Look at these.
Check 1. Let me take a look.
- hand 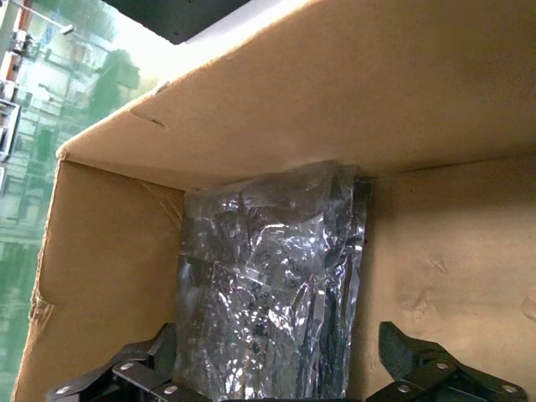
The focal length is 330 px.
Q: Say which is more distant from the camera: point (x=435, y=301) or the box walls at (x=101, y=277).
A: the box walls at (x=101, y=277)
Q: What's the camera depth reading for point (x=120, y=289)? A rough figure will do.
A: 0.26 meters
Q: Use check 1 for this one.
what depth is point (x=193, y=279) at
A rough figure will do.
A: 0.28 meters
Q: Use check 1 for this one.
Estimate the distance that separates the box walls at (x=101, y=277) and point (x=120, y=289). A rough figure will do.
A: 0.02 meters
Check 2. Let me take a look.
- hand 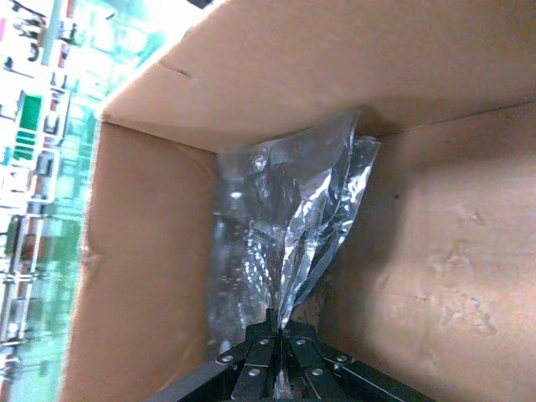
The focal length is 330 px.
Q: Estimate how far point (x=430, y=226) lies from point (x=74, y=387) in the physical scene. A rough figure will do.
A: 0.25 meters
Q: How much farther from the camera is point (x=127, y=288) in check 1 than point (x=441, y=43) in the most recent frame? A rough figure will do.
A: 0.13 meters
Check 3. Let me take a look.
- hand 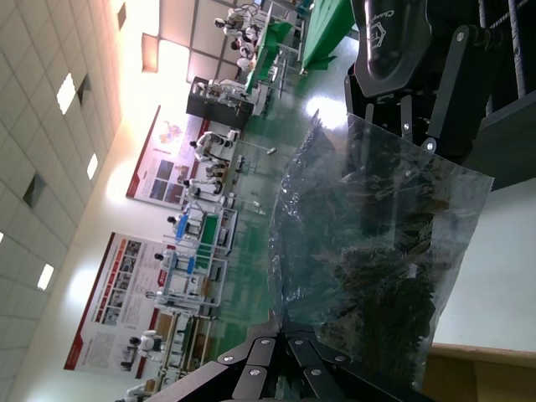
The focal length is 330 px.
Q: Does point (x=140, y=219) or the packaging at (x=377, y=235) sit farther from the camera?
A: point (x=140, y=219)
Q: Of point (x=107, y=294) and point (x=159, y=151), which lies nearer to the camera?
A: point (x=107, y=294)
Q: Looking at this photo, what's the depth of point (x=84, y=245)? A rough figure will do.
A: 7.21 meters
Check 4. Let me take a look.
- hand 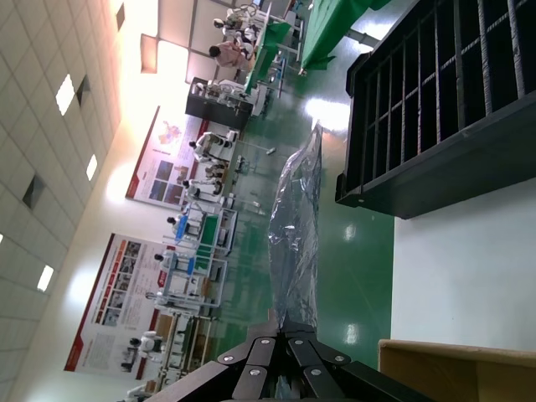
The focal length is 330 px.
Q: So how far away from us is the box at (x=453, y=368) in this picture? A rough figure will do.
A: 0.44 meters
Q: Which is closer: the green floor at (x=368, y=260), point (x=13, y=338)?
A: the green floor at (x=368, y=260)
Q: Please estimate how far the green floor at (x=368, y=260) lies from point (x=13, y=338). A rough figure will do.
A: 6.72 meters
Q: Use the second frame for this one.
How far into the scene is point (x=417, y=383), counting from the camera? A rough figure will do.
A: 0.19 meters
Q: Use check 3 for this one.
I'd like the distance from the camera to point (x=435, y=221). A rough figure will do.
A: 0.20 meters
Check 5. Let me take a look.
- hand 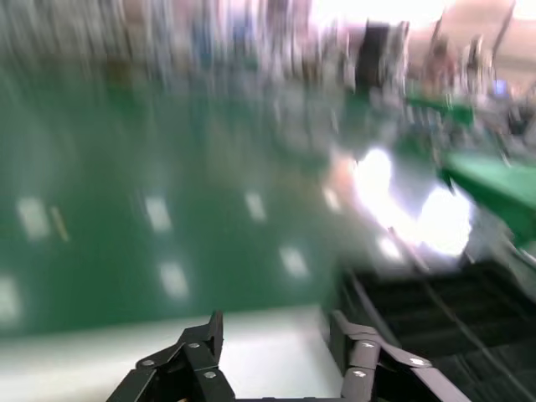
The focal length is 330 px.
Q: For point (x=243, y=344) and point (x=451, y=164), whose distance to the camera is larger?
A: point (x=451, y=164)
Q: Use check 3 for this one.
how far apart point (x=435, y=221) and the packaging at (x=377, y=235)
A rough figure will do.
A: 0.04 meters
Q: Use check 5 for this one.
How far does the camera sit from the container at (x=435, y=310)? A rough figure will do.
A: 0.53 meters
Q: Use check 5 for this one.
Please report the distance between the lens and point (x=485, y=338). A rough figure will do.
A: 0.49 meters
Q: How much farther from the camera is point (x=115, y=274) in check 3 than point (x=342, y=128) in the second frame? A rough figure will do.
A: 6.86 meters
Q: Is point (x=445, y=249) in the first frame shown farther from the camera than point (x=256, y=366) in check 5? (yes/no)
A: no
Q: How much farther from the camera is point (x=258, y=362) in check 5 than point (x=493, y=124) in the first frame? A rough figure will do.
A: 0.37 meters
